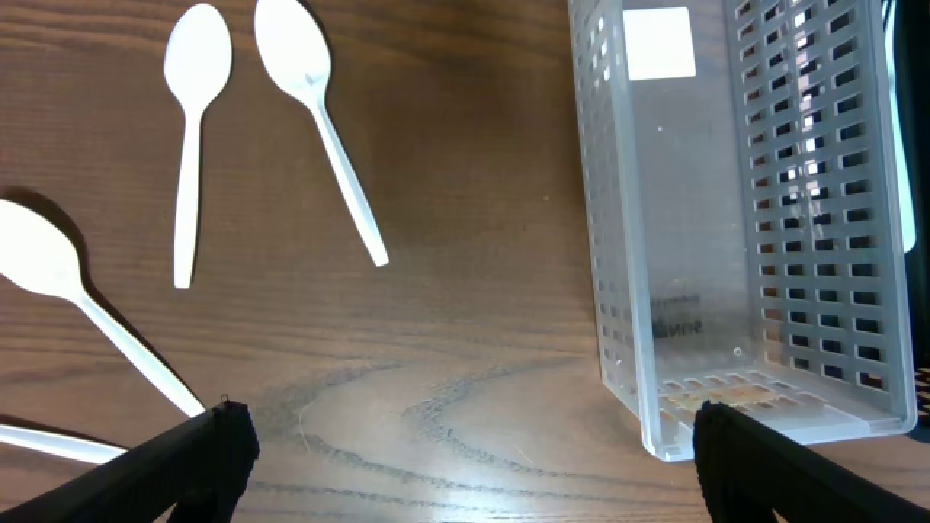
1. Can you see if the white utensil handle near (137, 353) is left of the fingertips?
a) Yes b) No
a)
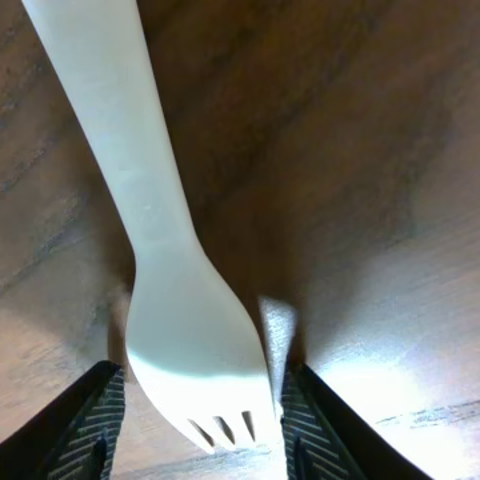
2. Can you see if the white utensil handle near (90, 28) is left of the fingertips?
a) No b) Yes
b)
